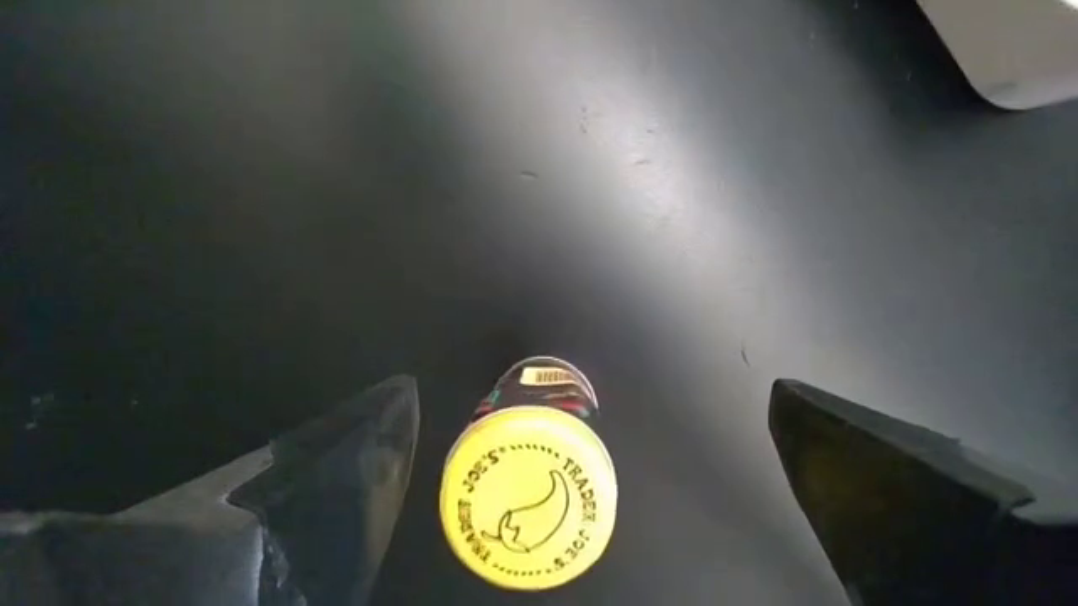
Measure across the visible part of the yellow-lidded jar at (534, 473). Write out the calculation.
Real size ≈ 4.7 cm
Endpoints: (443, 473), (615, 473)
Size in the image = 615 - 443 = 172 px
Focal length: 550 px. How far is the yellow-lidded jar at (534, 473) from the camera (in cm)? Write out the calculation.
Depth = focal length * real size / size in the image = 550 * 4.7 / 172 = 15.0 cm
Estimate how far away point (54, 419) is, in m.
0.269
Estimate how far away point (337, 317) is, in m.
0.258
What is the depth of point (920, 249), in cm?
24.1
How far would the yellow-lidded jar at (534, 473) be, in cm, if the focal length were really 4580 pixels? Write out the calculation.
Depth = focal length * real size / size in the image = 4580 * 4.7 / 172 = 125.2 cm
